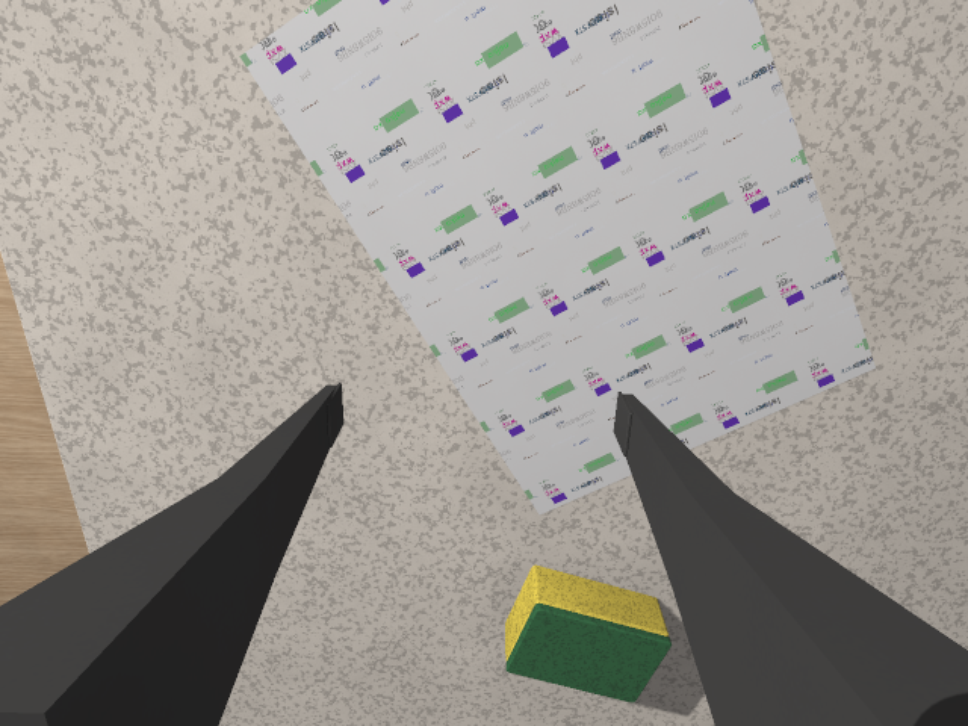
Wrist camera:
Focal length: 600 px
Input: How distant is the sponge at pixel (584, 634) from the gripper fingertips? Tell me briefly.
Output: The sponge at pixel (584, 634) is 25.9 cm away.
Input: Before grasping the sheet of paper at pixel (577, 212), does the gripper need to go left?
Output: nope
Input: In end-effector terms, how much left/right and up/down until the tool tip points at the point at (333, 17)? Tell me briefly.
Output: Translate 6.7 cm to the left and 12.1 cm up.
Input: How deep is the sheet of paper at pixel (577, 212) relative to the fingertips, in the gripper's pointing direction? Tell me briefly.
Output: Roughly 15.4 cm ahead of the tips.
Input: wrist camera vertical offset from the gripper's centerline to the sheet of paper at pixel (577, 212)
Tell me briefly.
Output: Target offset 3.6 cm up.
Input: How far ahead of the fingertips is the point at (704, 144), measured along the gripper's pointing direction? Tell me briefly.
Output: Looks like 15.2 cm.
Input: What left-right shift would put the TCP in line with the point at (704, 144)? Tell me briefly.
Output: About 10.5 cm to the right.
